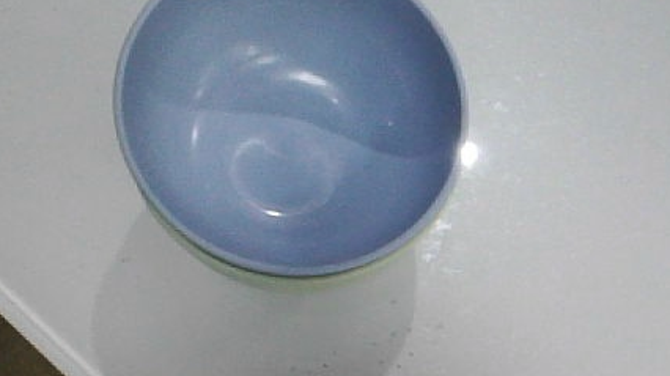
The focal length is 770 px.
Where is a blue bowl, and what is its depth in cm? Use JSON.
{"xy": [291, 92], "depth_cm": 35.1}
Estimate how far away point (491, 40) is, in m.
0.400
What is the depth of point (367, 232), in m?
0.322
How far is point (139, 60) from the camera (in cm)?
29.6
